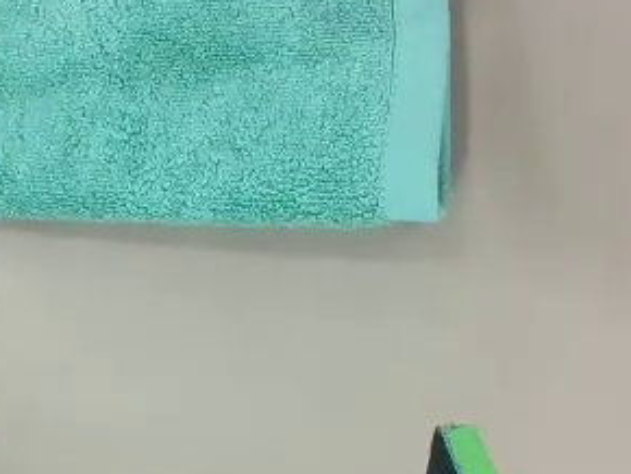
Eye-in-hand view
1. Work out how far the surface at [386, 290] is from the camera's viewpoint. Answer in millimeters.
Somewhere near 286 millimeters.
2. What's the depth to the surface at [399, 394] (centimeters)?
Roughly 29.7 centimeters.
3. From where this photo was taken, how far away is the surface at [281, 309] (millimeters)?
Somewhere near 299 millimeters.
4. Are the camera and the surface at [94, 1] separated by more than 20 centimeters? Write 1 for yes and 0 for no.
1
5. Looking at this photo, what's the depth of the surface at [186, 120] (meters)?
0.281 meters from the camera.
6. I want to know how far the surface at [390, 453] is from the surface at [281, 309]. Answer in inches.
That's roughly 2.9 inches.
